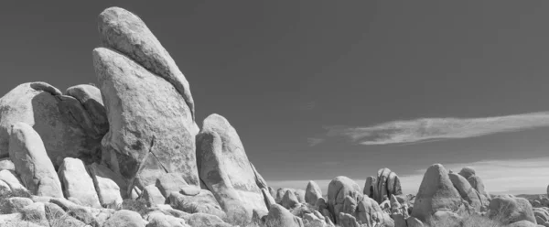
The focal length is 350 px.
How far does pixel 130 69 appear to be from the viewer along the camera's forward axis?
3200 centimetres

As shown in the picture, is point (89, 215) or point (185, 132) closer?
point (89, 215)

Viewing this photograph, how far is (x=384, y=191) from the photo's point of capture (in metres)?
64.5

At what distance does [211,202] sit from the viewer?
26266mm

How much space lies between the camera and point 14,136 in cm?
2367

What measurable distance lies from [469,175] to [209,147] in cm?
4477

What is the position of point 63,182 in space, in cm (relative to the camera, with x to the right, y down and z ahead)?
(-1373, 450, 2311)

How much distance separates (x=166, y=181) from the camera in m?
27.6

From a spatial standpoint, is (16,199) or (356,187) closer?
(16,199)

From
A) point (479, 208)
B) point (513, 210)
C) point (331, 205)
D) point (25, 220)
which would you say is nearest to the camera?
point (25, 220)

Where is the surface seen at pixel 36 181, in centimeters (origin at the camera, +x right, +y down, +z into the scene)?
(-1468, 420, 2186)

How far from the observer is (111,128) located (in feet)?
97.7

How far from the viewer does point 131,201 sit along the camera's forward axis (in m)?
23.1

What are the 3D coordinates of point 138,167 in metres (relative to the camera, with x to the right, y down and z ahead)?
(-11.01, 4.41, 28.77)

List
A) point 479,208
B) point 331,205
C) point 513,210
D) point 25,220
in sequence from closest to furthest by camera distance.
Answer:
point 25,220, point 513,210, point 479,208, point 331,205

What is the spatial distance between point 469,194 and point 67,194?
33.4 metres

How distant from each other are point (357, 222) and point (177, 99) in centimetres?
2676

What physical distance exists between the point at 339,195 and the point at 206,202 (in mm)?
30642

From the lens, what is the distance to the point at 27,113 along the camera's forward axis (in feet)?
97.7

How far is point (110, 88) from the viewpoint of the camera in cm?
3030

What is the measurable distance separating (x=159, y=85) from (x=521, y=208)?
3135cm

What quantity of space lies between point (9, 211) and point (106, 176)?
13.7 metres
